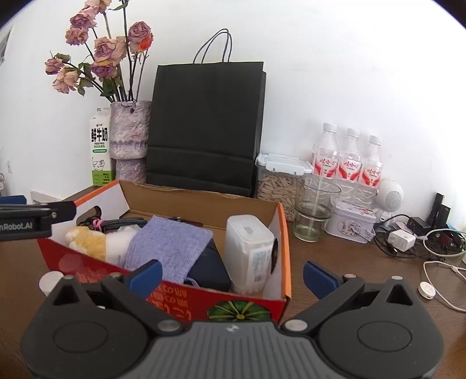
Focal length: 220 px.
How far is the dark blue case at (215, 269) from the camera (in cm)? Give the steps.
Actual size ≈ 4.5 cm
Edges: (198, 257), (230, 279)
Size in pixels = √((230 - 198)² + (279 - 257)²) = 39 px
Distance from the camera = focal length × actual size / size in pixels = 220 × 4.5 / 39 = 25.4 cm
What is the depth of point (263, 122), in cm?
50.0
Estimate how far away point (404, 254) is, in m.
0.37
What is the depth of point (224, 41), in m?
0.43
